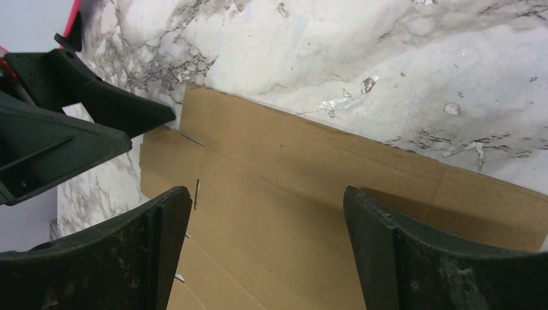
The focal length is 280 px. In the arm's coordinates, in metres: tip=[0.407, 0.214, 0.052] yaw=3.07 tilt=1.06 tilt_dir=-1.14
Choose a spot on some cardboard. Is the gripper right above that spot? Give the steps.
Cardboard: pixel (267, 259)
Spot straight below the gripper: (305, 186)
Gap right in the image: about -0.035 m
Gap up in the image: about -0.056 m
Image right, in the arm's axes = (cos(yaw), sin(yaw)) = (cos(3.07), sin(3.07)) = (-0.997, 0.072)
Image up, in the arm's axes = (-sin(yaw), cos(yaw)) = (-0.072, -0.997)
Move = gap right * image right + gap up * image up = -0.035 * (-0.997, 0.072) + (-0.056) * (-0.072, -0.997) = (0.039, 0.053) m
Target = tip + move = (0.407, 0.214) + (0.039, 0.053) = (0.446, 0.267) m
Distance to move = sqrt(0.039^2 + 0.053^2) = 0.066 m
Lined up (within 0.02 m)? 0.066 >= 0.02, so no
